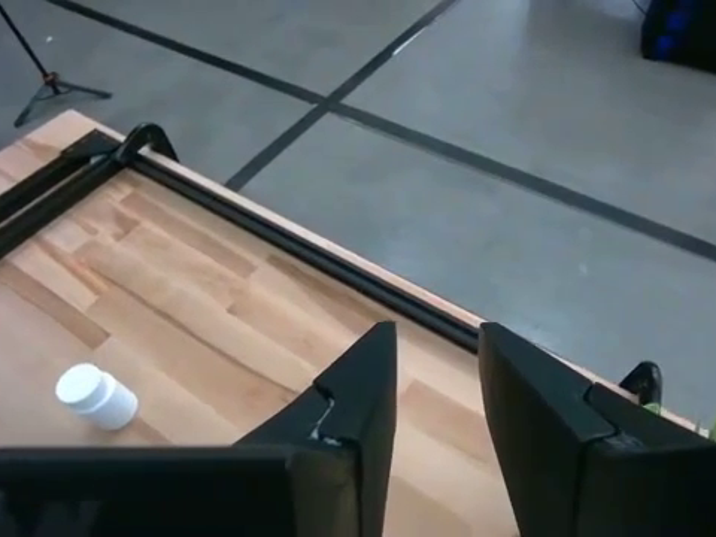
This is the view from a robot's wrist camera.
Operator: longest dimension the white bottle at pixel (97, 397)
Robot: about 7.5 cm
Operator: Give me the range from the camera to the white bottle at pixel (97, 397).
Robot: about 41.9 cm
